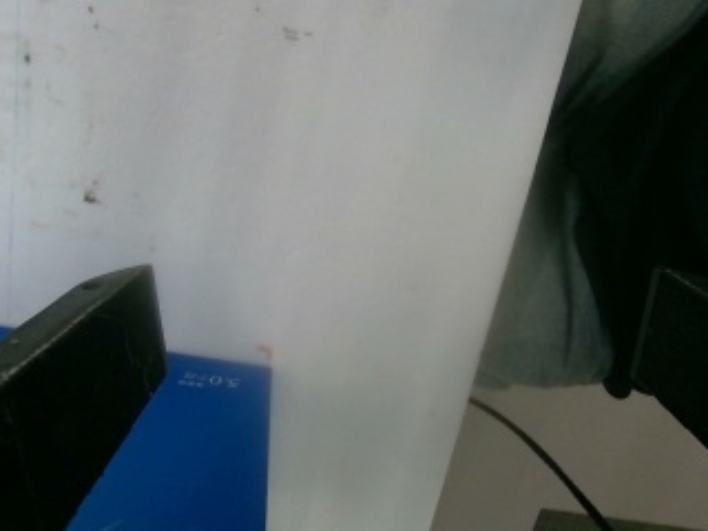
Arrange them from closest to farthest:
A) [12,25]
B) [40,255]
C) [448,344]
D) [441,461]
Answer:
[12,25] < [40,255] < [448,344] < [441,461]

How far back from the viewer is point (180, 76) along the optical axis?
258 mm

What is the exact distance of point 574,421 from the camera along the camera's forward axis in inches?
44.60

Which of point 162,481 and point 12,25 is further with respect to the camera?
point 12,25

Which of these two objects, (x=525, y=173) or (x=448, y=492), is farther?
(x=448, y=492)

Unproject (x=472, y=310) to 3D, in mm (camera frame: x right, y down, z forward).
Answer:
(78, 30, 320)

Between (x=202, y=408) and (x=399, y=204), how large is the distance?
16.1 cm

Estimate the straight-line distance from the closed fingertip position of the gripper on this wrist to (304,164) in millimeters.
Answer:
183

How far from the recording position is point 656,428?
1174 millimetres

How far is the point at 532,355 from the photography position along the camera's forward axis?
0.44 meters

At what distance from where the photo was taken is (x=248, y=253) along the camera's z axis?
288 mm

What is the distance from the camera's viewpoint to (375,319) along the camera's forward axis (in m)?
0.31

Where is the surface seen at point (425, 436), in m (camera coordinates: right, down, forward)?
(0.051, 0.122, 0.340)

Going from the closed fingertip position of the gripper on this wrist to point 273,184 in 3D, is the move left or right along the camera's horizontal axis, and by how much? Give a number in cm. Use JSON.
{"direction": "left", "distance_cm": 5.6}

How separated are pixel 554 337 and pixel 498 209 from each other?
0.18m

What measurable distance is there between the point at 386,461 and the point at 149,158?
25.3cm

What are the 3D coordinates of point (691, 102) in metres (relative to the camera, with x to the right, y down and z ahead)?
(0.242, -0.117, 0.344)

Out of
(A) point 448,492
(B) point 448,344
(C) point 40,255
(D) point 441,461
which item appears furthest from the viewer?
(A) point 448,492

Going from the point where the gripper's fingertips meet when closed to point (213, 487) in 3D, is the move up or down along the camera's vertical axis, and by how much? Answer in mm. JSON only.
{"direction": "down", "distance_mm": 84}

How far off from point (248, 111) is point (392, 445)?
240 mm

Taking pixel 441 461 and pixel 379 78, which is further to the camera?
pixel 441 461

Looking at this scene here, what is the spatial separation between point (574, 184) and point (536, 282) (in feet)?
0.29

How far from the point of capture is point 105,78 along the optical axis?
0.25 metres

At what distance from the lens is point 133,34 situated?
25.0 centimetres

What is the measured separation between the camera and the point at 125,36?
0.25 metres

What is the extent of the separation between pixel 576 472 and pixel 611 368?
88.8 centimetres

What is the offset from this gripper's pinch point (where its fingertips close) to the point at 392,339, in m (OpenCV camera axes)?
(0.017, 0.041, 0.203)
